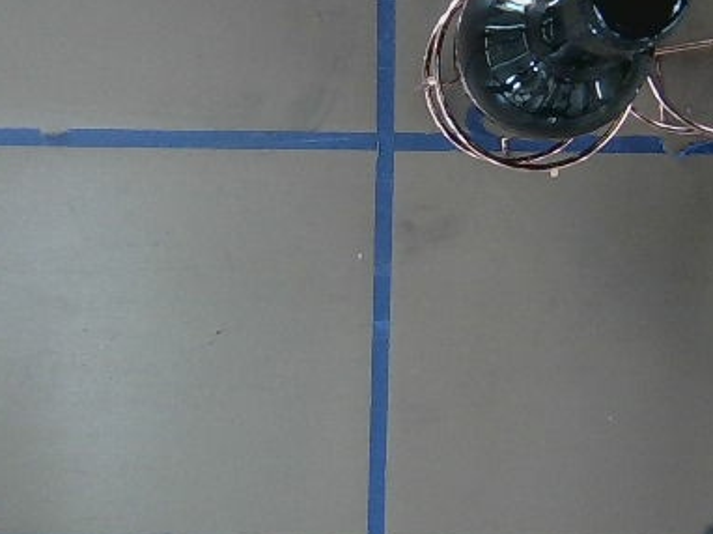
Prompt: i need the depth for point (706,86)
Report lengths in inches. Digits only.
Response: 18.3

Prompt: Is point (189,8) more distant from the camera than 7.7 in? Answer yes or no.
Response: Yes.

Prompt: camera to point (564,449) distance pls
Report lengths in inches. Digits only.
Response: 19.8

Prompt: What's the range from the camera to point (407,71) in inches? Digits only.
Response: 18.4

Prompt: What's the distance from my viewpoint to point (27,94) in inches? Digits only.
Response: 18.6

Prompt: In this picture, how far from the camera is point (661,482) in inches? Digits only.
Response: 19.9

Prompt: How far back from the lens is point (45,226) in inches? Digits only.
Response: 19.1

